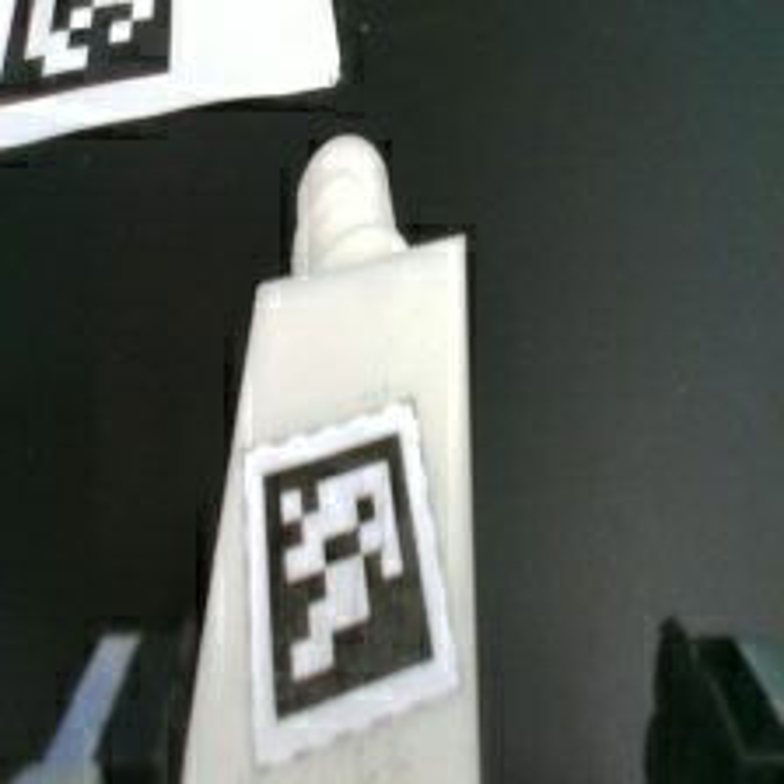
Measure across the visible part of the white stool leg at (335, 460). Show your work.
Actual size ≈ 3.4 cm
Edges: (232, 460), (470, 460)
Size in the image = 470 - 232 = 238 px
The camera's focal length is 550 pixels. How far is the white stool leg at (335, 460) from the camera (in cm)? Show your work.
Depth = focal length · actual size / size in the image = 550 · 3.4 / 238 = 7.9 cm
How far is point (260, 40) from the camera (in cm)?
17.1
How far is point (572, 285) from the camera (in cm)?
14.0
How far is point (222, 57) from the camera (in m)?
0.168
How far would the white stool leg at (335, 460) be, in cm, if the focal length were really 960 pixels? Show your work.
Depth = focal length · actual size / size in the image = 960 · 3.4 / 238 = 13.7 cm
